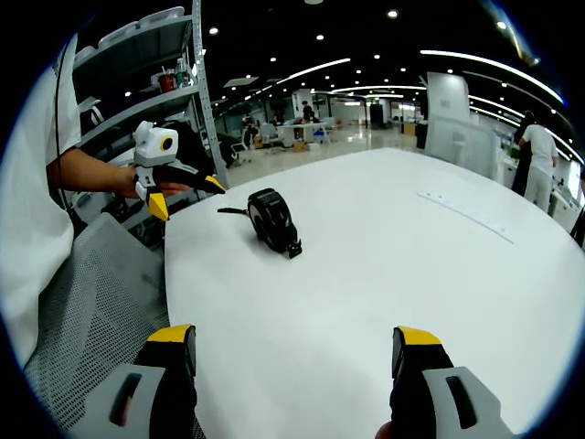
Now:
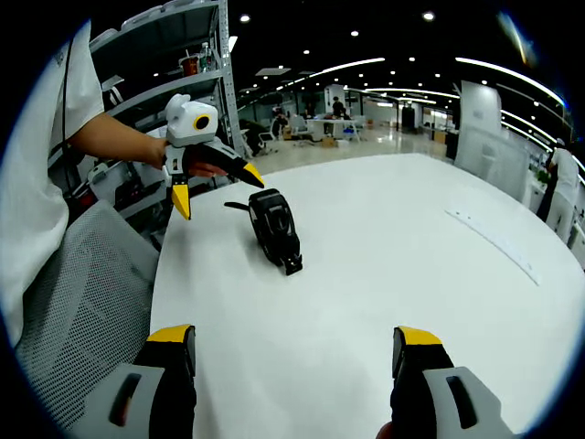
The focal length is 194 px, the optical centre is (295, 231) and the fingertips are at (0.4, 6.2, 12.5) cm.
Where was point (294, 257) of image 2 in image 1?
[294, 242]
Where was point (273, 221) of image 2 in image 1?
[274, 213]
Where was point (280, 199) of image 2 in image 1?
[276, 196]
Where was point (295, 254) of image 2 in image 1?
[294, 240]
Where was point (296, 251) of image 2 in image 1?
[295, 238]
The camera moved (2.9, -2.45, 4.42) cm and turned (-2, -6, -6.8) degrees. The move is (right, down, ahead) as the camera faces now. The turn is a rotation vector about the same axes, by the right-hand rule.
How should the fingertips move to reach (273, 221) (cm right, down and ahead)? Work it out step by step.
In image 1: (274, 213)
Lens distortion: small
Without the rotation = (274, 213) rotated by (2, 6, 6.8) degrees = (297, 205)
Parallax in x = 297 − 273 = 24 px
Pixels from centre = 297 − 295 = 2 px
Depth = (focal length × move right − pixels from centre × move ahead) ÷ parallax = (194 × 2.9 − 2 × 4.42) ÷ 24 = (562.6 − 8.84) ÷ 24 = 553.76 ÷ 24 = 23.1 cm
Right of the camera = (x − centre x) × depth ÷ focal length = (273 − 295) × 23.1 ÷ 194 = -2.6 cm
Down from the camera = (y − centre y) × depth ÷ focal length = (221 − 231) × 23.1 ÷ 194 = -1.2 cm
Offset = (right, down, depth) − fingertips = (-2.6, -1.2, 23.1) − (0.4, 6.2, 12.5) = (-3.0, -7.4, 10.6) cm
Between the fingers? no
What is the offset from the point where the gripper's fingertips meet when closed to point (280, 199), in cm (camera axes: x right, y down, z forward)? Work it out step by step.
In image 1: (276, 196)
Lens distortion: small
Without the rotation = (276, 196) rotated by (2, 6, 6.8) degrees = (301, 188)
Parallax in x = 301 − 280 = 21 px
Pixels from centre = 301 − 295 = 6 px
Depth = (focal length × move right − pixels from centre × move ahead) ÷ parallax = (194 × 2.9 − 6 × 4.42) ÷ 21 = (562.6 − 26.52) ÷ 21 = 536.08 ÷ 21 = 25.5 cm
Right of the camera = (x − centre x) × depth ÷ focal length = (280 − 295) × 25.5 ÷ 194 = -2.0 cm
Down from the camera = (y − centre y) × depth ÷ focal length = (199 − 231) × 25.5 ÷ 194 = -4.2 cm
Offset = (right, down, depth) − fingertips = (-2.0, -4.2, 25.5) − (0.4, 6.2, 12.5) = (-2.4, -10.4, 13.0) cm
Between the fingers? no
